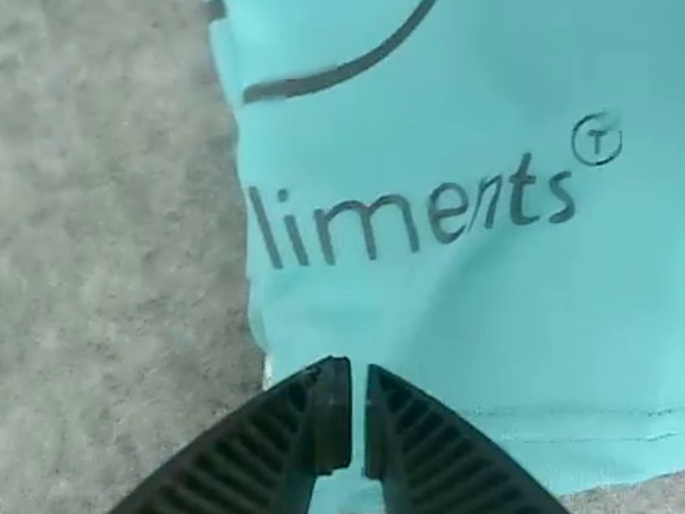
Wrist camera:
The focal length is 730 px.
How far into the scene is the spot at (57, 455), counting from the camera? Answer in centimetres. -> 20.3 cm or so.
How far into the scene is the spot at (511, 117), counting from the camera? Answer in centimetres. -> 15.8 cm or so.
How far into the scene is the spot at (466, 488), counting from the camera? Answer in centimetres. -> 9.8 cm or so.
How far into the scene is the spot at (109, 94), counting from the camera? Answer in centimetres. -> 17.5 cm or so.
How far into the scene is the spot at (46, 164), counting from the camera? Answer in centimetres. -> 18.0 cm or so.
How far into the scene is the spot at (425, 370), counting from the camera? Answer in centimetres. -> 17.1 cm or so.
